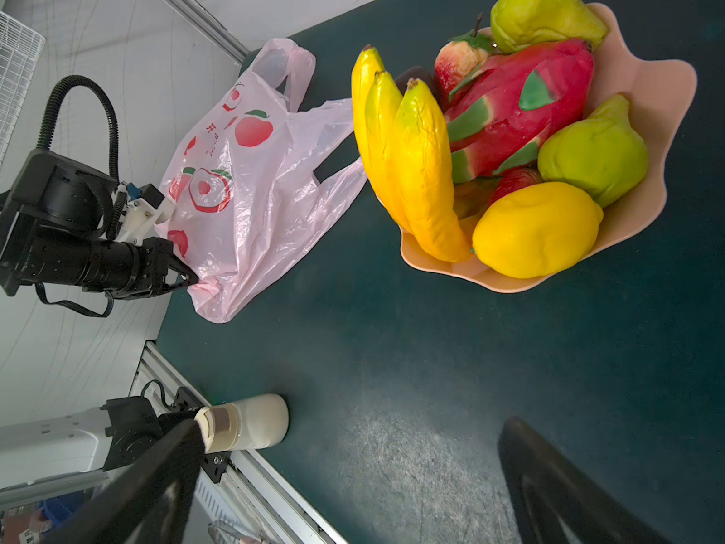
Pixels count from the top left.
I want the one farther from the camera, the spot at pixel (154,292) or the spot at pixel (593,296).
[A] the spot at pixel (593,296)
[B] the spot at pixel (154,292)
B
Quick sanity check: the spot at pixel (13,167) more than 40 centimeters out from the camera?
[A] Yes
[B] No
A
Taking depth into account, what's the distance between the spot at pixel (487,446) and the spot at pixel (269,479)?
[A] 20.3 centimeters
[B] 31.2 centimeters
B
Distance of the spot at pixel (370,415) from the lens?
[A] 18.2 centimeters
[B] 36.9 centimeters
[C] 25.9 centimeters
B
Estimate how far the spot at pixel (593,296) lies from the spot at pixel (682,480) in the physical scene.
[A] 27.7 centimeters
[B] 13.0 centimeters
B
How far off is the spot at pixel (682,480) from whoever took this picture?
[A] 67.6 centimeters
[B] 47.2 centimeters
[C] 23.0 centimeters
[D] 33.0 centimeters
C
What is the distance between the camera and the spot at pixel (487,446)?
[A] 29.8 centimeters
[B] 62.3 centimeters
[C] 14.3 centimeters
A
